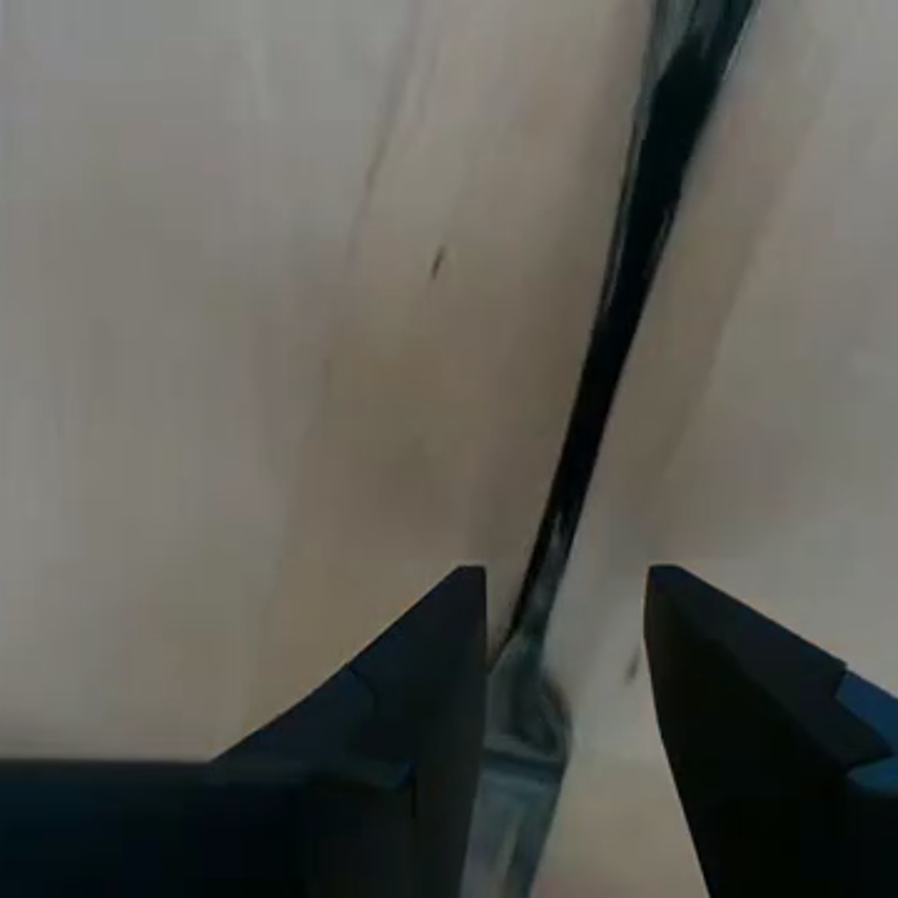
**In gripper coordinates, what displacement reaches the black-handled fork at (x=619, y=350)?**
0.7 cm right / 3.3 cm up / 0.7 cm forward.

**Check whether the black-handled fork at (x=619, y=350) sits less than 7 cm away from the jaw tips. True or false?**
True.

